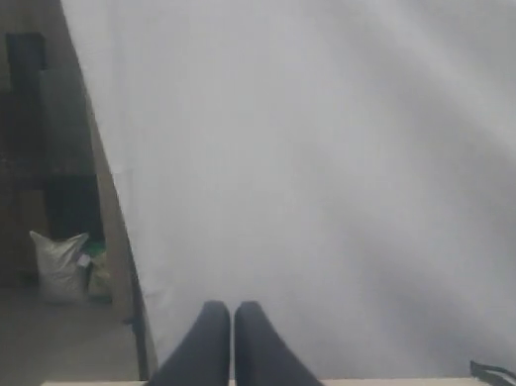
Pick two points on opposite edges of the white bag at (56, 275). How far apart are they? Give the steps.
True span ≈ 41.1 cm
Endpoints: (56, 302), (58, 242)
Apparent span = sqrt((58 - 56)^2 + (302 - 242)^2) = 60 px
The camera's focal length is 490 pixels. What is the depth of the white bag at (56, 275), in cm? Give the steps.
Depth = focal length * true span / apparent span = 490 * 41.1 / 60 = 335.6 cm
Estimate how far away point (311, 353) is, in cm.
102.0
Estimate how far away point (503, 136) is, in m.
0.923
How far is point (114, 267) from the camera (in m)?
2.927
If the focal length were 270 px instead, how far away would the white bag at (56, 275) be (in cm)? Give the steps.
Depth = focal length * true span / apparent span = 270 * 41.1 / 60 = 184.9 cm
